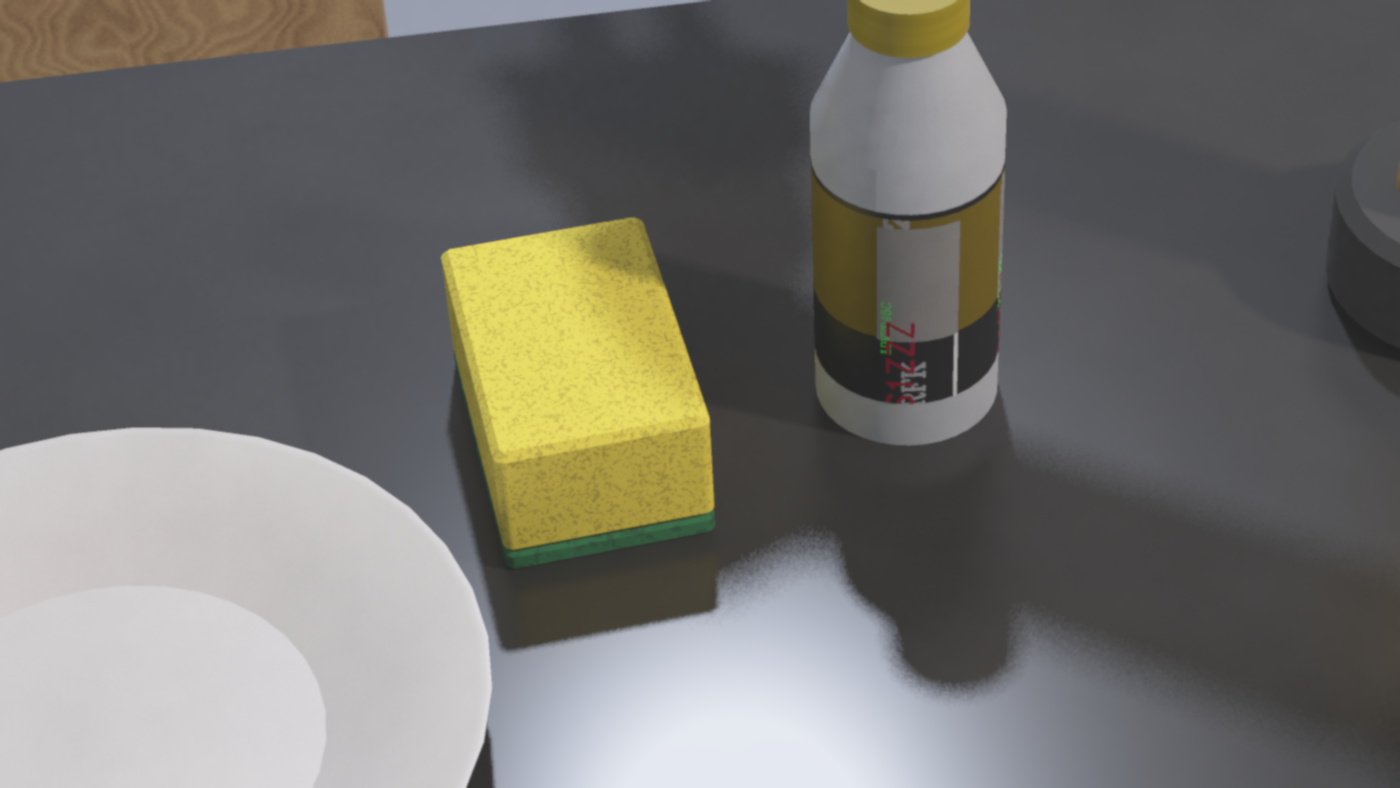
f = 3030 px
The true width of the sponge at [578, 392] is 5.9 centimeters.
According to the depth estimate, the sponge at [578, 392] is 77.0 centimeters from the camera.
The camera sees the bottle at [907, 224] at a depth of 75.7 centimeters.
